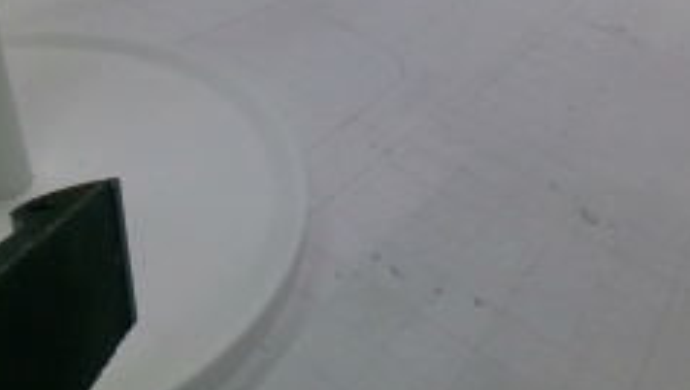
Input: Is it more than 10 centimeters from the camera to the point at 246,59?
Output: Yes.
Input: Find the depth of the point at 170,213. (Unit: centimeters)
Output: The depth is 22.0 centimeters.
Input: Let me know the depth of the point at 656,74. (Unit: centimeters)
Output: Roughly 37.4 centimeters.
Input: Range to the point at 187,39? (Unit: centimeters)
Output: I'd say 33.1 centimeters.
